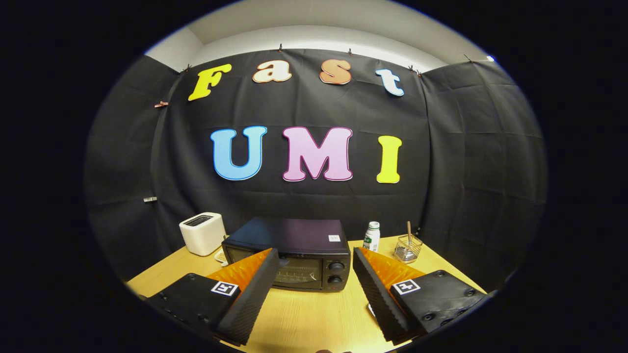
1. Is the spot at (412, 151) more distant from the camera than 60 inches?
No
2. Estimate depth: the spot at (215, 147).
29.2 inches
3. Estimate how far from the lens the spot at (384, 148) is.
33.8 inches
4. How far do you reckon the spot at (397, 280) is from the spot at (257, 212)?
32.7 inches
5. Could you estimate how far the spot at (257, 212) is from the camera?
31.8 inches
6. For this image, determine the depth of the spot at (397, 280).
2.9 inches
